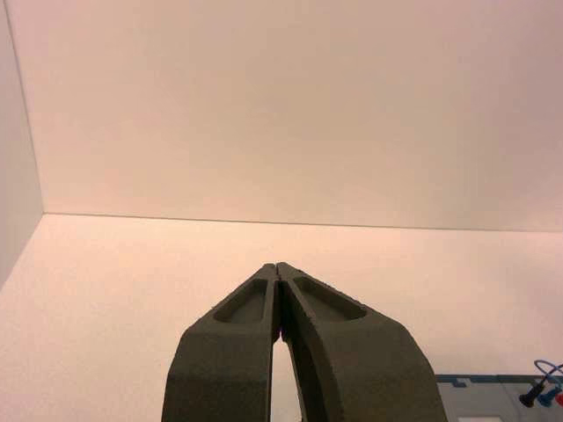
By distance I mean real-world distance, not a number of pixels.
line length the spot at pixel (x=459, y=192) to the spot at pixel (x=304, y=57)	43.1 cm
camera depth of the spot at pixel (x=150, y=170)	65.0 cm
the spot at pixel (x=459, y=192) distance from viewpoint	79.5 cm
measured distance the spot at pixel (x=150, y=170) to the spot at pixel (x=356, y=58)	38.4 cm
